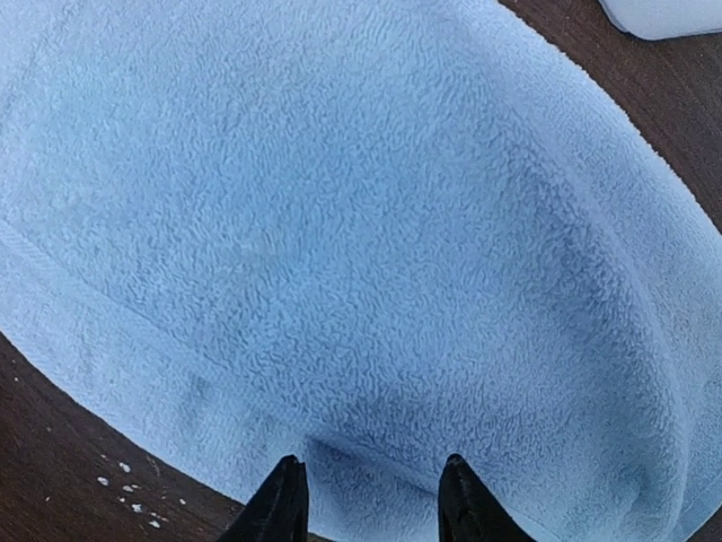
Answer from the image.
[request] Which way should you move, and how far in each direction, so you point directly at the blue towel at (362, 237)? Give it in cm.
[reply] About 0.3 cm to the left and 5.4 cm up.
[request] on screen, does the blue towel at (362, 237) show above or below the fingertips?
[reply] The blue towel at (362, 237) appears above the fingertips in the image.
